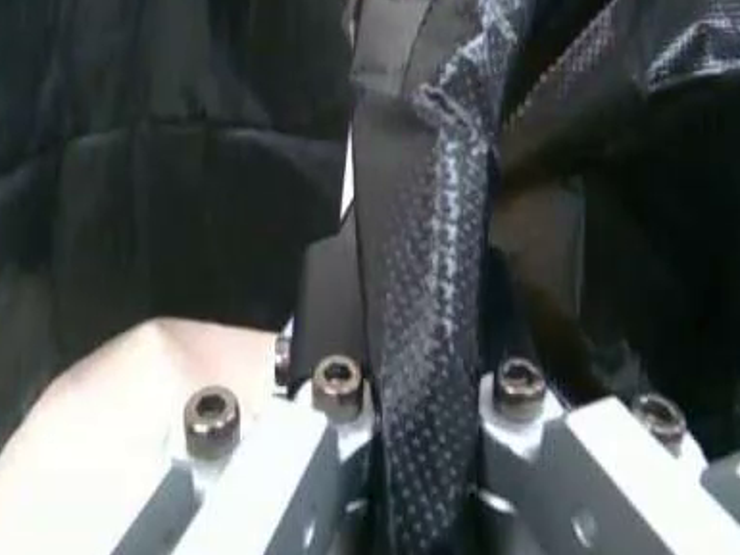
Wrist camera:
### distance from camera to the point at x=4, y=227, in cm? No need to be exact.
~31 centimetres.

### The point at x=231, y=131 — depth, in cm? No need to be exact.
~43 centimetres.

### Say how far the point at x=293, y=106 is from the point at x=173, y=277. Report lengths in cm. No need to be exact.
~13 centimetres.

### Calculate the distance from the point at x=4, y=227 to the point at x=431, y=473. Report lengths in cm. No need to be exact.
~29 centimetres.

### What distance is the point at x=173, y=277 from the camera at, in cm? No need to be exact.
~45 centimetres.

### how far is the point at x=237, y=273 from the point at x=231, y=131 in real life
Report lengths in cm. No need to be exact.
~8 centimetres.

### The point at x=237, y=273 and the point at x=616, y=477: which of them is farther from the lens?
The point at x=237, y=273.

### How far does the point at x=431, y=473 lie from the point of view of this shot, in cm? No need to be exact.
~9 centimetres.

